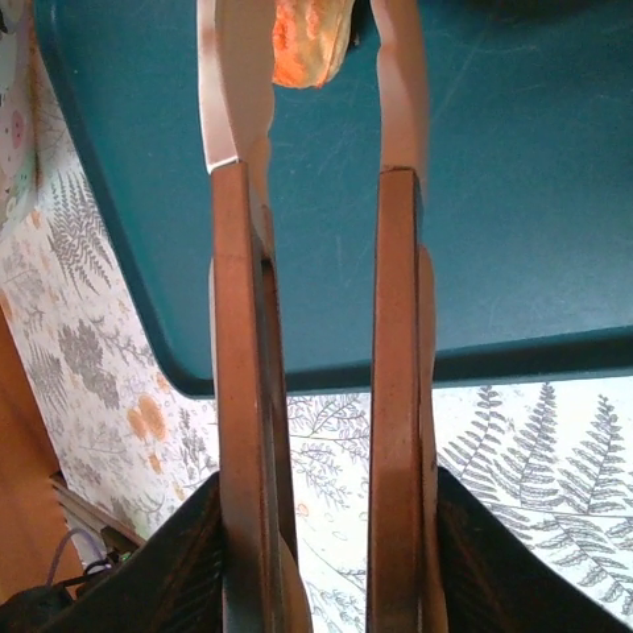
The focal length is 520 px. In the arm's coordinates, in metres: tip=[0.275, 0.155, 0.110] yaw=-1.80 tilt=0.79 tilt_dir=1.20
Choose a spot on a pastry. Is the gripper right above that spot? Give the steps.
Pastry: at (310, 45)
Spot straight below the gripper: (329, 493)
Error right in the image ≈ -0.067 m
Error up in the image ≈ 0.086 m
Image right, in the arm's axes = (cos(yaw), sin(yaw)) = (cos(-1.80), sin(-1.80)) = (-0.227, -0.974)
Image up, in the arm's axes = (-sin(yaw), cos(yaw)) = (0.974, -0.227)
Move = error right × image right + error up × image up = -0.067 × (-0.227, -0.974) + 0.086 × (0.974, -0.227) = (0.099, 0.046) m
Target = tip + move = (0.275, 0.155) + (0.099, 0.046) = (0.374, 0.201) m
Distance to move = √(0.099² + 0.046²) = 0.109 m
Lined up (within 0.02 m)? 0.109 ≥ 0.02, so no
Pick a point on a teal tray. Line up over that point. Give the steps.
Teal tray: at (580, 198)
Spot straight below the gripper: (329, 493)
Error right in the image ≈ 0.004 m
Error up in the image ≈ 0.044 m
Image right, in the arm's axes = (cos(yaw), sin(yaw)) = (cos(-1.80), sin(-1.80)) = (-0.227, -0.974)
Image up, in the arm's axes = (-sin(yaw), cos(yaw)) = (0.974, -0.227)
Move = error right × image right + error up × image up = 0.004 × (-0.227, -0.974) + 0.044 × (0.974, -0.227) = (0.042, -0.014) m
Target = tip + move = (0.275, 0.155) + (0.042, -0.014) = (0.317, 0.141) m
Distance to move = √(0.042² + (-0.014)²) = 0.044 m
Lined up already (within 0.02 m)? 0.044 ≥ 0.02, so no
